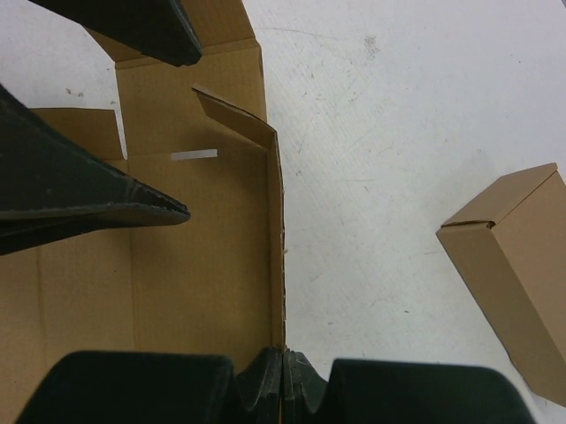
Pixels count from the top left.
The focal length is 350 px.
The surface at (528, 315) closer than 60 centimeters to the lens?
yes
What is the distance between the camera and the surface at (295, 231) (centimeters)? Digits only.
25.1
The surface at (142, 167) is it farther from camera than the surface at (502, 63)?
no
Is the surface at (242, 221) nearer the camera than the surface at (321, 12) is?
yes
From this vantage point, how far off is the surface at (151, 308) (centimeters)? Digits only.
19.4
The surface at (242, 221) from the surface at (502, 63), distance (centimeters)? Digits only.
31.4
